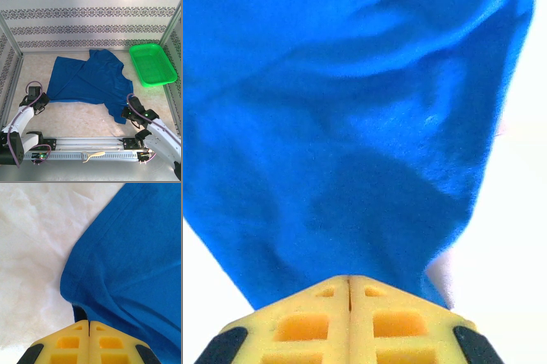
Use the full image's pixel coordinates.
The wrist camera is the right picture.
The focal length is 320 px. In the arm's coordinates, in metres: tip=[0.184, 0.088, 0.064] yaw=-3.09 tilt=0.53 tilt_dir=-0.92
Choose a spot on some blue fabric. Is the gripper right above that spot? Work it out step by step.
Blue fabric: at (312, 134)
Spot straight below the gripper: (382, 248)
Gap right in the picture ~ -0.034 m
Gap up in the picture ~ 0.051 m
Picture right, in the arm's axes = (cos(yaw), sin(yaw)) = (cos(-3.09), sin(-3.09)) = (-0.999, -0.052)
Picture up, in the arm's axes = (-sin(yaw), cos(yaw)) = (0.052, -0.999)
Move = gap right * picture right + gap up * picture up = -0.034 * (-0.999, -0.052) + 0.051 * (0.052, -0.999) = (0.037, -0.049) m
Target = tip + move = (0.184, 0.088) + (0.037, -0.049) = (0.221, 0.039) m
Length of the move = sqrt(0.037**2 + (-0.049)**2) = 0.061 m
Lined up (within 0.02 m)? 0.061 >= 0.02, so no
